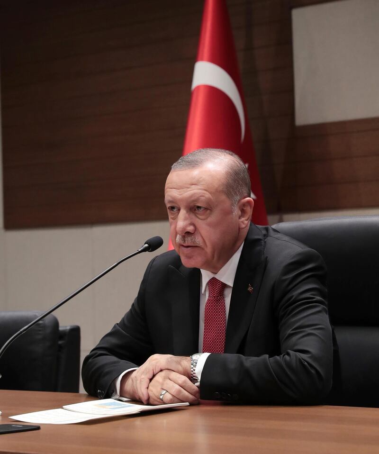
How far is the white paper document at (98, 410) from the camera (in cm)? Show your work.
Endpoints: (9, 417), (188, 403)
Actual span ≈ 37.7 cm
Span in the image = √((188 − 9)² + (417 − 403)²) = 180 px
Focal length ≈ 2020 px
Distance = focal length × actual span / span in the image = 2020 × 37.7 / 180 = 423.1 cm
